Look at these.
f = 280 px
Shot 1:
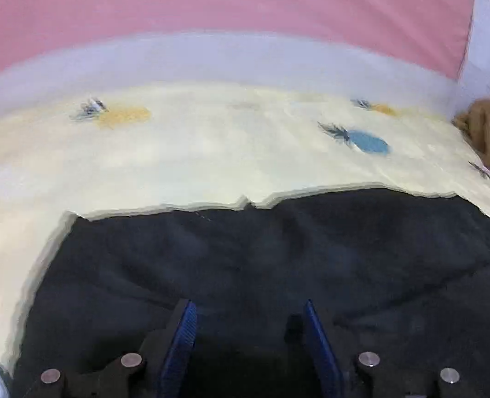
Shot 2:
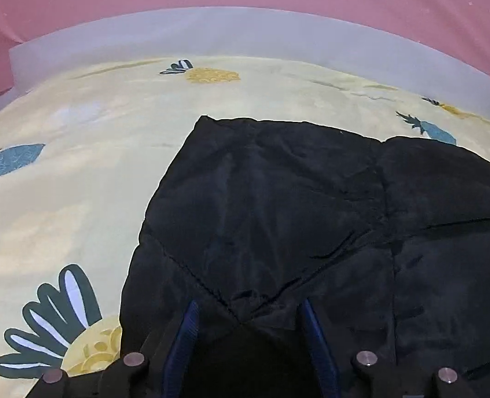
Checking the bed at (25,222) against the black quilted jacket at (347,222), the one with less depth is the black quilted jacket.
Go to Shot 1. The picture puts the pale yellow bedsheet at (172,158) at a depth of 41.7 cm.
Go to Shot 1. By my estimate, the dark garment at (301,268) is 14.1 cm from the camera.
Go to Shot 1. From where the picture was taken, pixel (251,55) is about 62.9 cm away.
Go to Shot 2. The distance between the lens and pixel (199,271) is 13.5 cm.
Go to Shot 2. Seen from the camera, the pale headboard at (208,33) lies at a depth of 60.3 cm.
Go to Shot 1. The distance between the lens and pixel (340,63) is 68.7 cm.
